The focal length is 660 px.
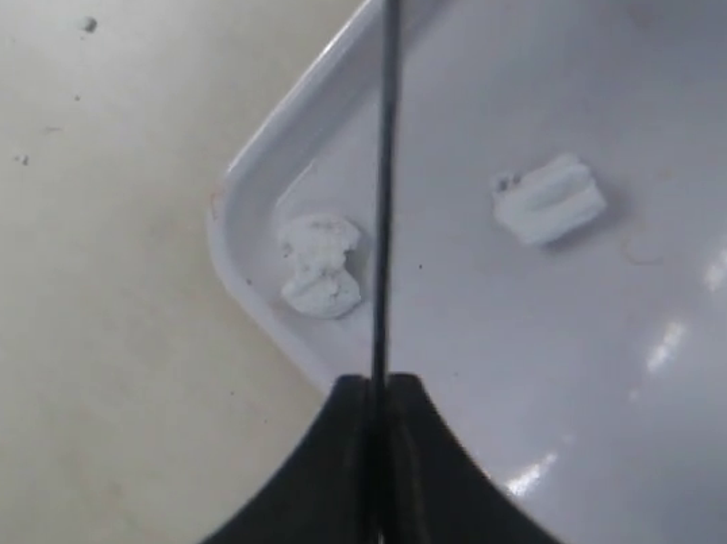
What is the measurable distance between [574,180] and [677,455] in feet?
0.28

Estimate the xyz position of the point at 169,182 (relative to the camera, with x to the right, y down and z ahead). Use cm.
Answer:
(-6.5, -3.0, 22.4)

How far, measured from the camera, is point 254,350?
226 mm

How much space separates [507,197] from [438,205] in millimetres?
26

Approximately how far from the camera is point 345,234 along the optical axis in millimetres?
207

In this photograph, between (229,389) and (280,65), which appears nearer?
(280,65)

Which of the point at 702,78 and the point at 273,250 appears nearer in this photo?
the point at 702,78

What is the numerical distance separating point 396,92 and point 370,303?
65 mm

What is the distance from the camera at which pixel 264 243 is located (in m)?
0.21

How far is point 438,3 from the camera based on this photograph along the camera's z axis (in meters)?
0.19

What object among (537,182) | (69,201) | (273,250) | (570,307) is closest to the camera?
(537,182)

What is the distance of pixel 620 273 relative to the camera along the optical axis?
18.6 centimetres

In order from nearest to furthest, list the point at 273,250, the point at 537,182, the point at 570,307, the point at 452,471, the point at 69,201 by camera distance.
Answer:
1. the point at 452,471
2. the point at 537,182
3. the point at 570,307
4. the point at 273,250
5. the point at 69,201

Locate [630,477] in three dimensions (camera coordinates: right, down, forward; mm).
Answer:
(78, 60, 196)

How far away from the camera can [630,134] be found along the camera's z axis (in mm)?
179

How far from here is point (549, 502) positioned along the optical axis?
20.4cm

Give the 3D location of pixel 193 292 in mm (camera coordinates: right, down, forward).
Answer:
(-58, 7, 229)

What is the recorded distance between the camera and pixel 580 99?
0.18 m

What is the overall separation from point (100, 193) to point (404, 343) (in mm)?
117

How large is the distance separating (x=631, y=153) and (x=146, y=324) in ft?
0.55

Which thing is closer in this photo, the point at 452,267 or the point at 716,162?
the point at 716,162

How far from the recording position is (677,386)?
0.616ft

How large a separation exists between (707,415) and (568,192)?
0.08 meters
